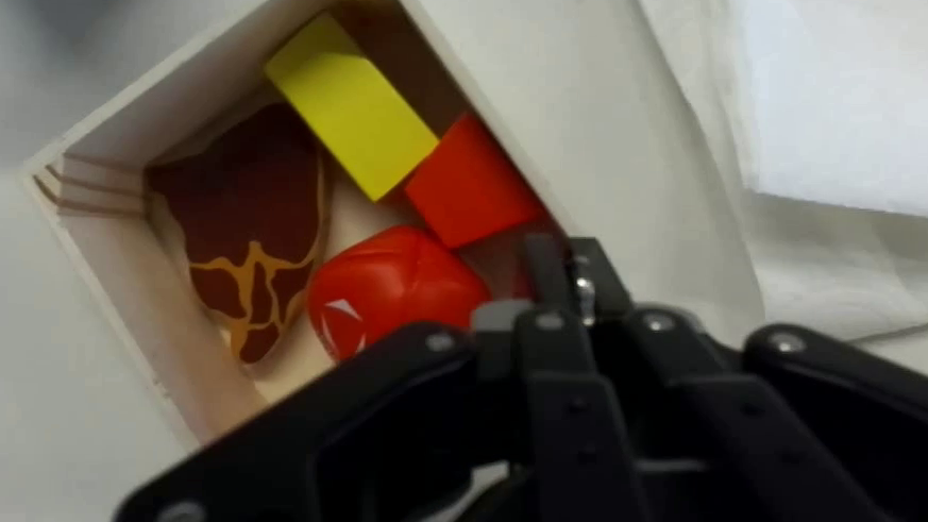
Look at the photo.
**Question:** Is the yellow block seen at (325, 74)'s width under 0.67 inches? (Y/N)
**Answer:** N

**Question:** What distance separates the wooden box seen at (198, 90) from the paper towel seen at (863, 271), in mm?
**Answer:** Around 223 millimetres, point to point.

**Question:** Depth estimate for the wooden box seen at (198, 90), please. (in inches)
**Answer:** Roughly 10.1 inches from the viewpoint.

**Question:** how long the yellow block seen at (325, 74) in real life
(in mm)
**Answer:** About 60 millimetres, I think.

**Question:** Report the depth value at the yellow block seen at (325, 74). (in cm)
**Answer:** About 25.7 centimetres.

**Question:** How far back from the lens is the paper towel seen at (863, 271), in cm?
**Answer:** Its depth is about 24.9 centimetres.

